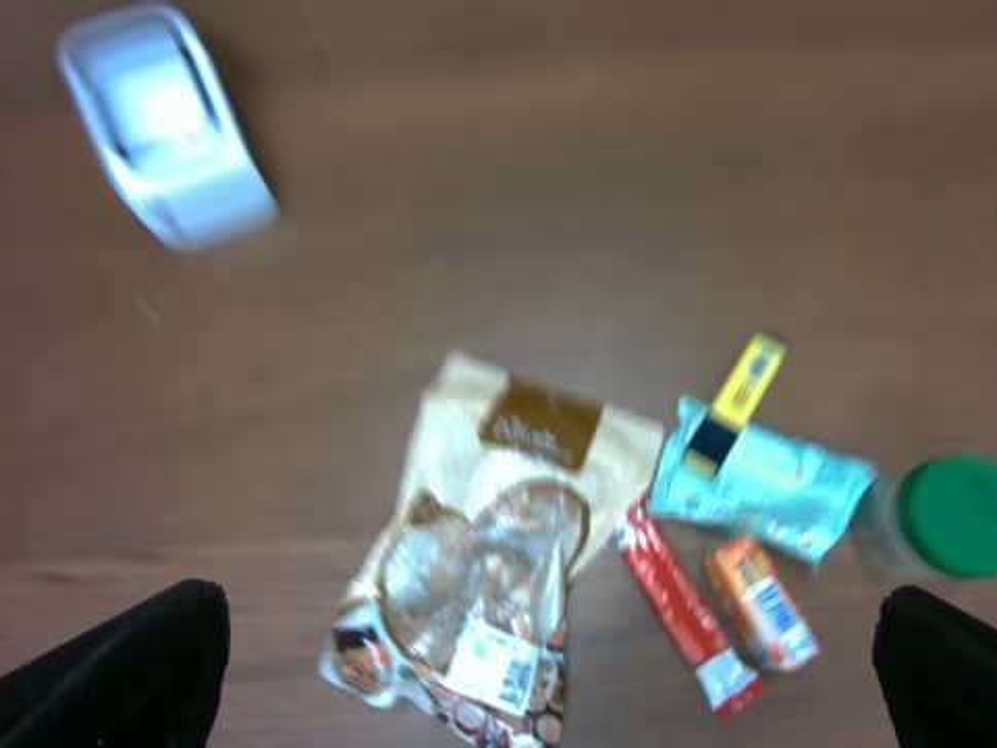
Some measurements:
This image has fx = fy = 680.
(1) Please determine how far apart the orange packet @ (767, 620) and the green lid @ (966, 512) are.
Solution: 12.0 centimetres.
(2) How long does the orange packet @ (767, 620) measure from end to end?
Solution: 7.4 centimetres.
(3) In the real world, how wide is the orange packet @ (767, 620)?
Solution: 3.6 centimetres.
